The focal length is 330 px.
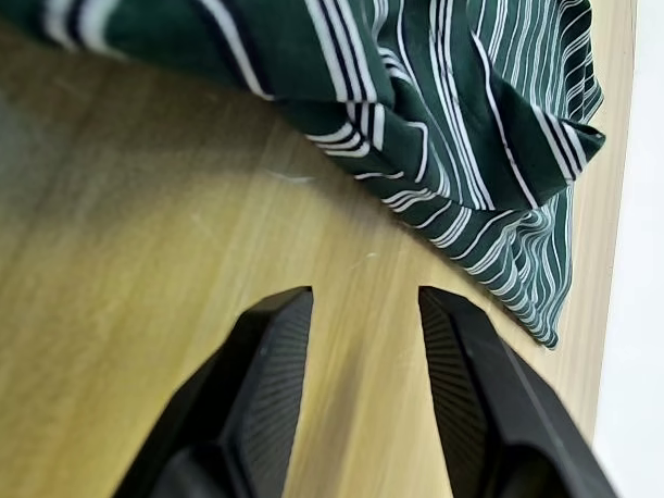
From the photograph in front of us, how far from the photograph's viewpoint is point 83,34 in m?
0.065

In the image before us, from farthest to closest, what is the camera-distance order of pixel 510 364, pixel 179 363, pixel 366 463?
pixel 366 463 → pixel 179 363 → pixel 510 364

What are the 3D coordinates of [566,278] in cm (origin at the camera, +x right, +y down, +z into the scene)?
(22.6, 2.9, 31.5)

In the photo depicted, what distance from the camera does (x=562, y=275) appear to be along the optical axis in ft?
0.993

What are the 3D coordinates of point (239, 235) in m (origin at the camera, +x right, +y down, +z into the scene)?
(-0.028, -0.004, 0.101)

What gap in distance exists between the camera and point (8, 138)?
0.067 metres

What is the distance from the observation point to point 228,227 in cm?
9.9

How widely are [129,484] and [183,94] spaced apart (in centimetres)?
8.7

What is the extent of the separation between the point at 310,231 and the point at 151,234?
0.051 meters

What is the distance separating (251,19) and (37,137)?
0.052 m

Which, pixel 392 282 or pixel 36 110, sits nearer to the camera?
pixel 36 110

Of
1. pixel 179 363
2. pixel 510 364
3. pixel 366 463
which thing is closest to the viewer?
pixel 510 364

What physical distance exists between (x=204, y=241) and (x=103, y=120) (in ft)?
0.117

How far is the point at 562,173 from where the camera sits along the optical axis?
0.513 ft

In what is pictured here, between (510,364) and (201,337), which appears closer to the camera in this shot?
(510,364)

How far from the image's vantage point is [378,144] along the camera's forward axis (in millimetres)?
114

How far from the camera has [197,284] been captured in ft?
0.306

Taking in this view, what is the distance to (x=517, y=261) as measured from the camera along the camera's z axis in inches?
8.95

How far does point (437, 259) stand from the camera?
0.176 m

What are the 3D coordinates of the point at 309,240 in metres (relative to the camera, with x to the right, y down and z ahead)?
(-0.008, -0.003, 0.119)

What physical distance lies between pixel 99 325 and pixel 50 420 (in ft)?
0.073

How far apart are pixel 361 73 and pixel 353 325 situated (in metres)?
0.090

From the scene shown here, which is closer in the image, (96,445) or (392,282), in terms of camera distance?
(96,445)
